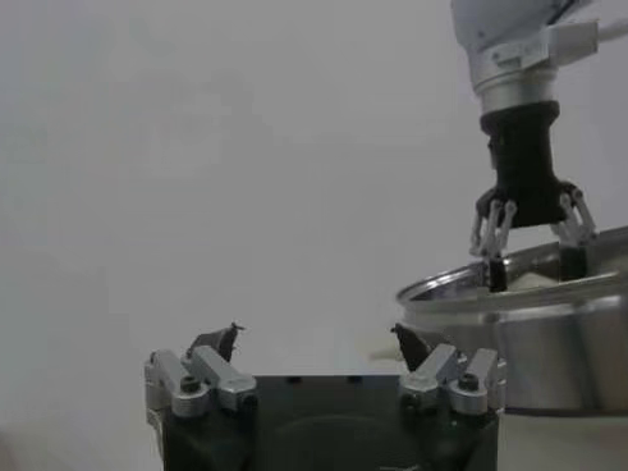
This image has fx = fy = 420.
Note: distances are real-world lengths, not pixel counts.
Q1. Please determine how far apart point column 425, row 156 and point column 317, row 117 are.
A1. 18.8 cm

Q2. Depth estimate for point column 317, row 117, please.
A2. 66.4 cm

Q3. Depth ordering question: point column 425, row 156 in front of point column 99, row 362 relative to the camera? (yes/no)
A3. no

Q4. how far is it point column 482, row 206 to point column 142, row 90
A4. 49.5 cm

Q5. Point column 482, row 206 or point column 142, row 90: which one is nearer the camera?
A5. point column 482, row 206

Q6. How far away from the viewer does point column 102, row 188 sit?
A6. 59.8 cm

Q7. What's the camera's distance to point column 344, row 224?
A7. 67.1 cm

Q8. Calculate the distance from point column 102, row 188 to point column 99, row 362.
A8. 25.2 cm

